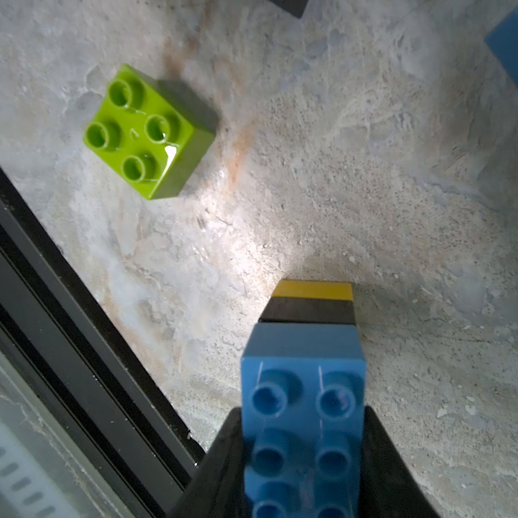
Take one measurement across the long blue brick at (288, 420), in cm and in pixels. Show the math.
True size ≈ 3.2 cm
Edge pixels: (242, 420), (363, 420)
Apparent size = 363 - 242 = 121 px
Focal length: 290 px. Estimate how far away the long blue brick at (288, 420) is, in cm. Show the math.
Distance = focal length · true size / apparent size = 290 · 3.2 / 121 = 7.7 cm
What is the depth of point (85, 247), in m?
0.13
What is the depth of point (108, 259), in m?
0.13
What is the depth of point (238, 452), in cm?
7.1
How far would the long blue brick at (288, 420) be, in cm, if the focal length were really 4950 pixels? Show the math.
Distance = focal length · true size / apparent size = 4950 · 3.2 / 121 = 130.9 cm
